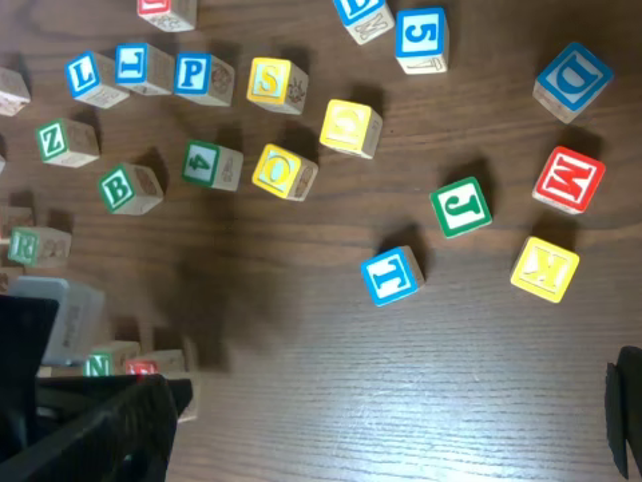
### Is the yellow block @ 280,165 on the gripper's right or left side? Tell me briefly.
The yellow block @ 280,165? left.

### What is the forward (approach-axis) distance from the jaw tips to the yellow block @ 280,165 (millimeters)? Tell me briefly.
Looks like 218 mm.

